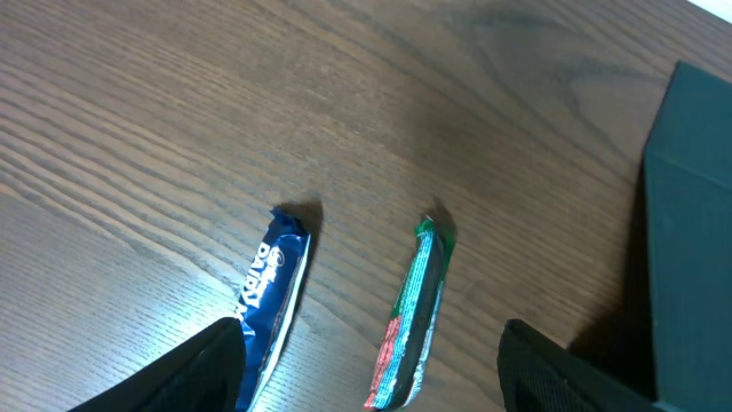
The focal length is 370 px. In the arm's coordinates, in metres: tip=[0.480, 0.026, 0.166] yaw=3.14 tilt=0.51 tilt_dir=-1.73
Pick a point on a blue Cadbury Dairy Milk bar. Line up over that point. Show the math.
Blue Cadbury Dairy Milk bar: at (265, 308)
Where the gripper would land: (345, 264)
Gap right in the picture: about -0.052 m
Gap up in the picture: about -0.026 m
Picture right, in the arm's axes = (cos(yaw), sin(yaw)) = (cos(3.14), sin(3.14)) = (-1.000, 0.002)
Picture up, in the arm's axes = (-sin(yaw), cos(yaw)) = (-0.002, -1.000)
Move = gap right * picture right + gap up * picture up = -0.052 * (-1.000, 0.002) + (-0.026) * (-0.002, -1.000) = (0.052, 0.026) m
Target = tip + move = (0.480, 0.026) + (0.052, 0.026) = (0.532, 0.052) m
Distance to move = sqrt(0.052^2 + 0.026^2) = 0.058 m
Already lined up (within 0.02 m)? 0.058 >= 0.02, so no
